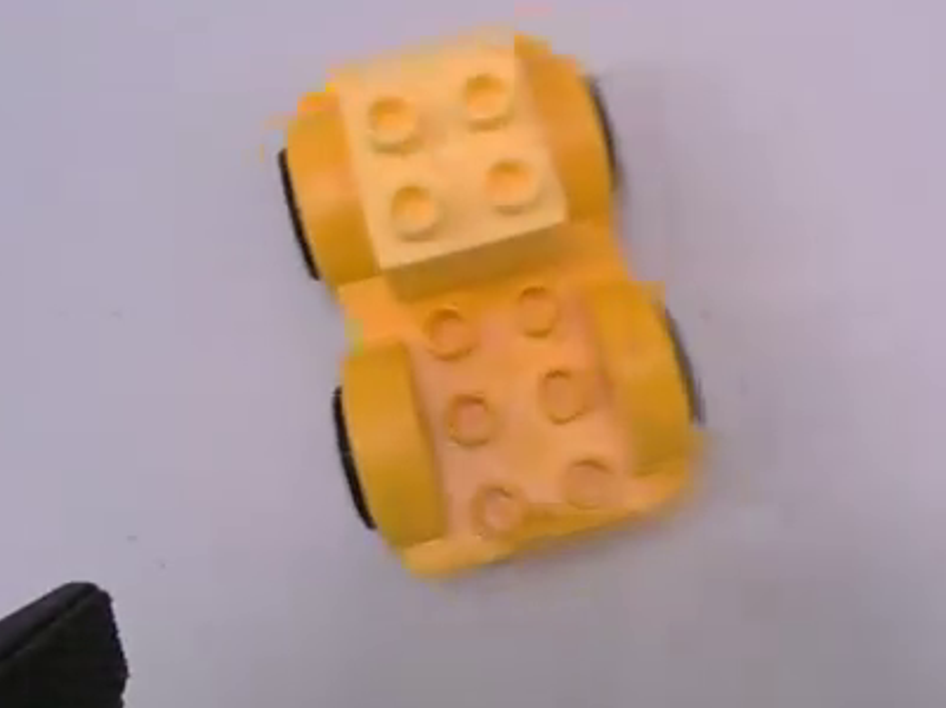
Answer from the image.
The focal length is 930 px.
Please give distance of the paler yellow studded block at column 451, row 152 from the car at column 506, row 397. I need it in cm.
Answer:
Roughly 4 cm in a straight line.
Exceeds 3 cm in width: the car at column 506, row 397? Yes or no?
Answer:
yes
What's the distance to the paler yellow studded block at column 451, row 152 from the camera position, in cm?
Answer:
The depth is 15 cm.
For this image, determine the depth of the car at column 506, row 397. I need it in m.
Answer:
Close to 0.16 m.
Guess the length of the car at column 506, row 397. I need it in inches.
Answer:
I'd put the car at column 506, row 397 at 3 in.
